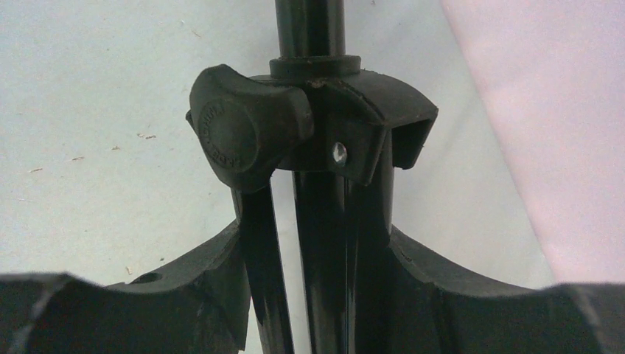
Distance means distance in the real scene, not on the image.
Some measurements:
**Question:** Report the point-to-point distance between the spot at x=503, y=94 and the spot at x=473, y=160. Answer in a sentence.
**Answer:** Taking depth into account, the spot at x=503, y=94 and the spot at x=473, y=160 are 74 millimetres apart.

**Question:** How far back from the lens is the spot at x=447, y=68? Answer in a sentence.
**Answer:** Along the camera's viewing axis, the spot at x=447, y=68 is 305 millimetres out.

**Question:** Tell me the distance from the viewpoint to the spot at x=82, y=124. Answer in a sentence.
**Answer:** In this image, the depth of the spot at x=82, y=124 is roughly 141 millimetres.

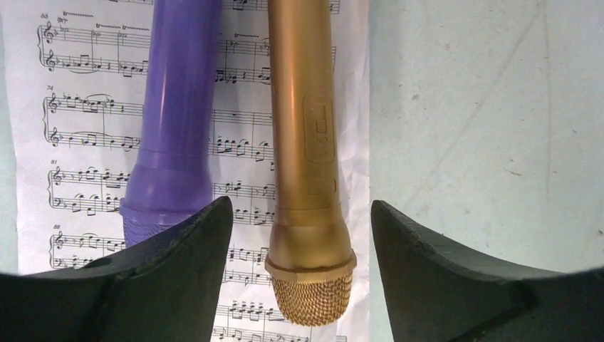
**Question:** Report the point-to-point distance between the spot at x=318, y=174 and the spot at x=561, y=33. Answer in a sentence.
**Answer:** Taking depth into account, the spot at x=318, y=174 and the spot at x=561, y=33 are 157 millimetres apart.

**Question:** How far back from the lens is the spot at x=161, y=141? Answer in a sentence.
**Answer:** Along the camera's viewing axis, the spot at x=161, y=141 is 154 millimetres out.

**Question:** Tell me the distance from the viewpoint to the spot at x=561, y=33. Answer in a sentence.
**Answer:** In this image, the depth of the spot at x=561, y=33 is roughly 169 millimetres.

